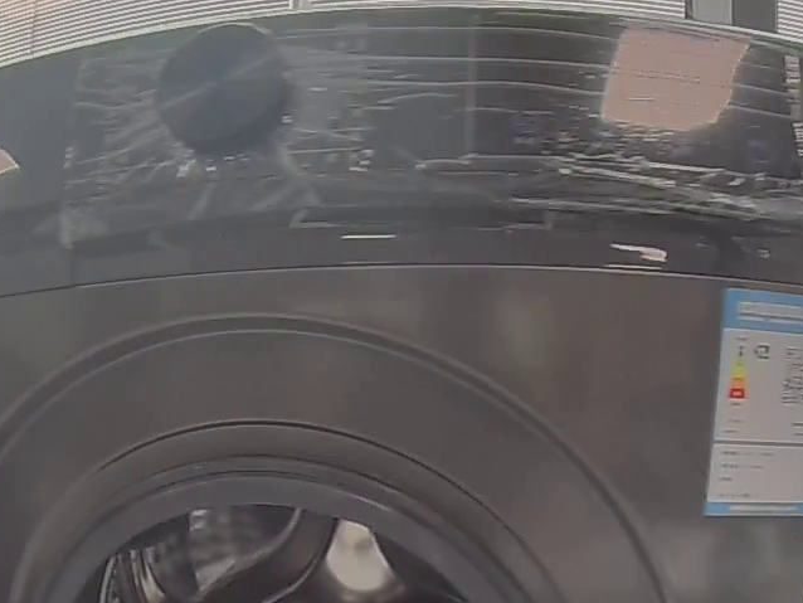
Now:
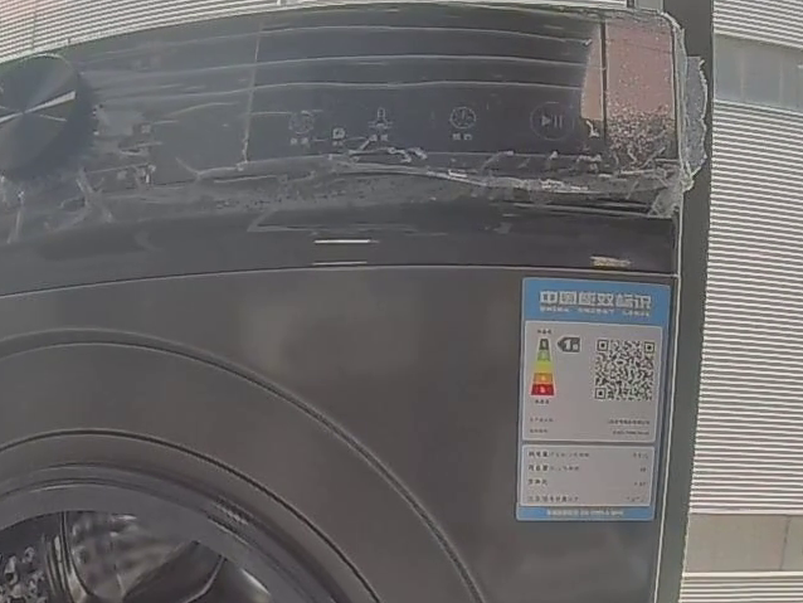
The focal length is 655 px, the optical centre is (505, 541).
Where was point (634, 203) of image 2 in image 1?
out of view
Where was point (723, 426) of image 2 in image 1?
hidden
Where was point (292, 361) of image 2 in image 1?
[502, 357]
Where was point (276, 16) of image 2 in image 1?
[487, 13]
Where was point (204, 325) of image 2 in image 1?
[411, 316]
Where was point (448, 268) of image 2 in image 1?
[659, 275]
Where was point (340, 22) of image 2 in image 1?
[553, 26]
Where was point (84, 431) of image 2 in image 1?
[262, 420]
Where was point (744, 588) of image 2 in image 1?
hidden
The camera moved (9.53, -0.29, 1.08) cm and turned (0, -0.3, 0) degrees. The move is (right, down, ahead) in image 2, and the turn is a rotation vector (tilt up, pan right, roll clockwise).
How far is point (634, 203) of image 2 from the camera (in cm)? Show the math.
In image 1: out of view, so can't triangulate
Depth by eye ≈ 25.9 cm
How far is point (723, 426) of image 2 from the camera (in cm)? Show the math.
In image 1: hidden, so can't triangulate
Depth by eye ≈ 93.8 cm
